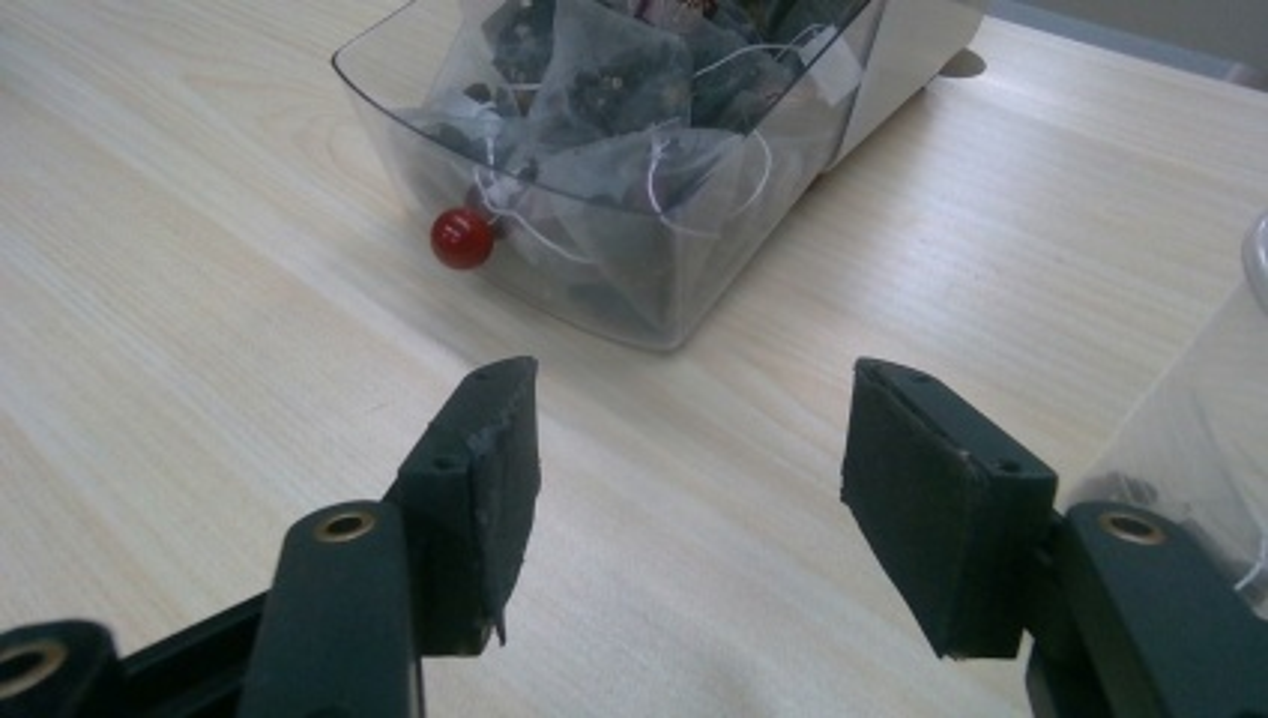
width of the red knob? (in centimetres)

1.6 centimeters

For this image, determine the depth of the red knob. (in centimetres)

17.6 centimeters

